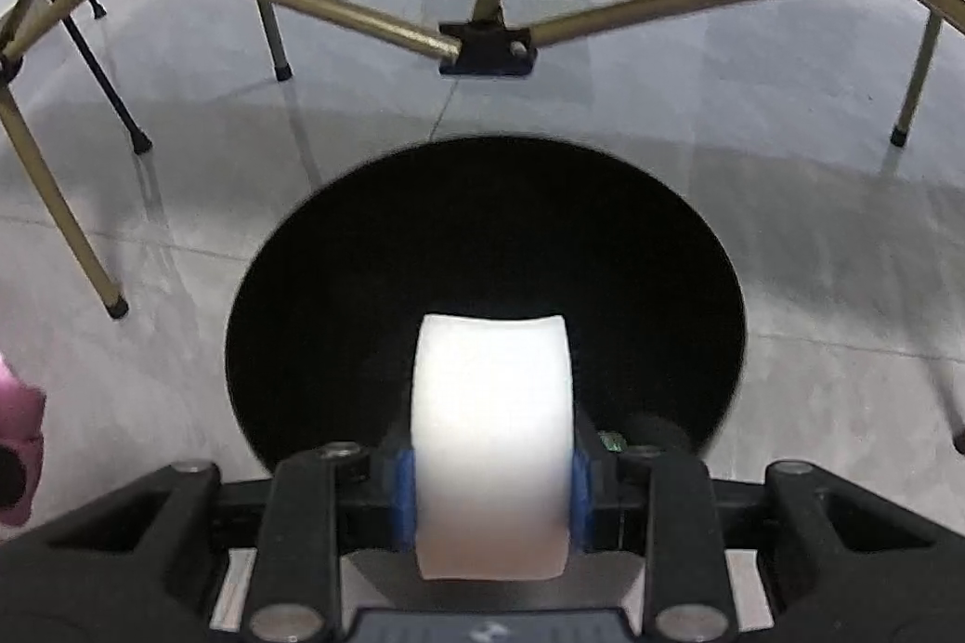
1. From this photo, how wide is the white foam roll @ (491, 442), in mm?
roughly 26mm
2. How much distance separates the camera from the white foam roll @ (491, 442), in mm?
Roughly 111mm.
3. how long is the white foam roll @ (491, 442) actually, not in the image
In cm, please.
Probably 4.8cm.
